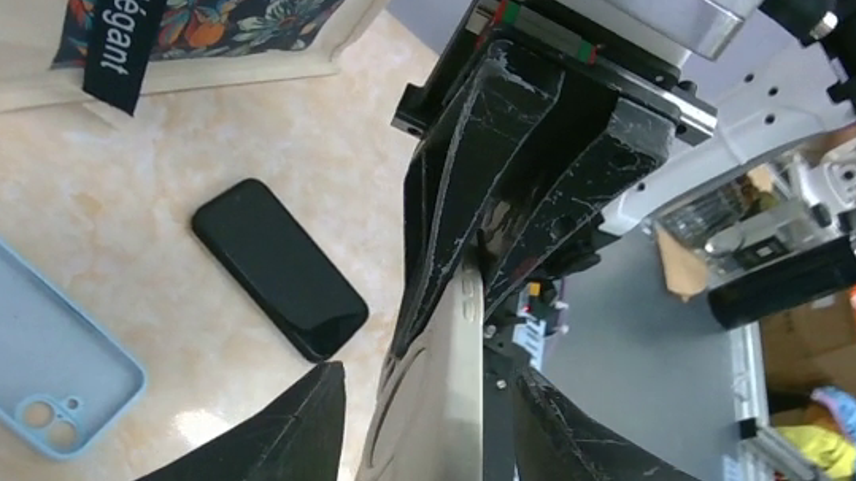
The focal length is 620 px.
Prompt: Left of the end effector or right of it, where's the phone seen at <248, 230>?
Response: left

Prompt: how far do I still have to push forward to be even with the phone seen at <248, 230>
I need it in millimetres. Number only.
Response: 271

